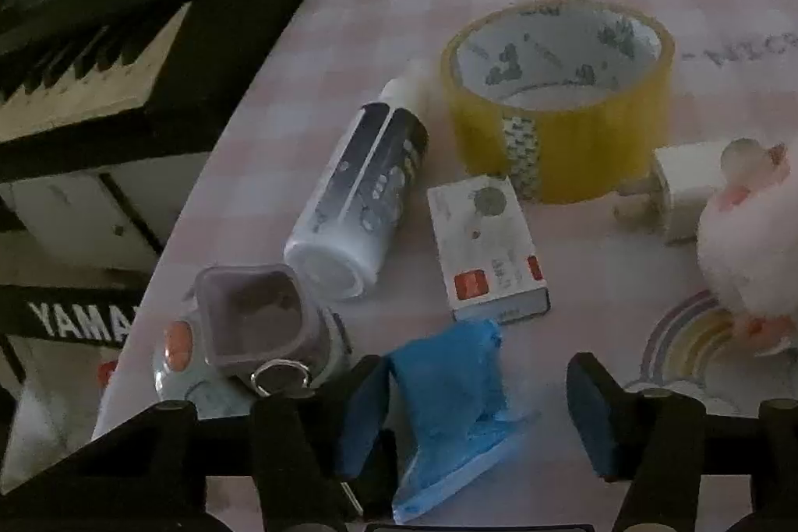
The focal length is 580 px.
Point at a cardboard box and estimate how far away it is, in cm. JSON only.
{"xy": [490, 268], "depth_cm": 18.5}
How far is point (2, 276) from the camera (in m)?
1.20
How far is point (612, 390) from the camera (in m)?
0.11
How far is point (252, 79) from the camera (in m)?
0.33
